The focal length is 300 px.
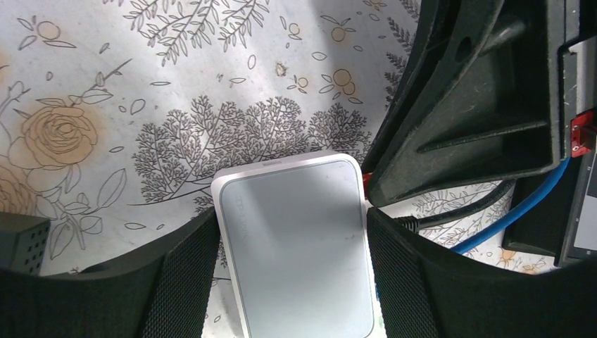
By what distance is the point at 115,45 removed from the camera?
0.444 feet

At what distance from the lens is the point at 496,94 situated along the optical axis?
12.2 centimetres

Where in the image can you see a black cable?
[458, 211]

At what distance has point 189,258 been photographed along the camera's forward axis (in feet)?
0.334

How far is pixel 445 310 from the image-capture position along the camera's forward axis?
0.071 meters

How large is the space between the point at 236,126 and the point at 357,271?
3.80 inches

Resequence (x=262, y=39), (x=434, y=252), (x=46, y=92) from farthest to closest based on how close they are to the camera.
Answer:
(x=262, y=39) > (x=46, y=92) > (x=434, y=252)

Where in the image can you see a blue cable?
(507,222)

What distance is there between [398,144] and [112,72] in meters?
0.133

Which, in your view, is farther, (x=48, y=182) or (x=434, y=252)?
(x=48, y=182)

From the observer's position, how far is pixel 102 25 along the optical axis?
133mm

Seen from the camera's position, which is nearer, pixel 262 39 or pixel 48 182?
pixel 48 182

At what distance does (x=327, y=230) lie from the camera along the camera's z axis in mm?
145

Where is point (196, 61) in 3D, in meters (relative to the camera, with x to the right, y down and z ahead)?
(-0.051, -0.054, 0.148)

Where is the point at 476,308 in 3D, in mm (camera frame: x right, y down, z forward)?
(35, 27, 59)

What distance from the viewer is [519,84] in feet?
0.389

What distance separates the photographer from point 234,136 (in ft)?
0.516

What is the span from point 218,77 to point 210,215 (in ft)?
0.227

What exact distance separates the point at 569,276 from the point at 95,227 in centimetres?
16.5
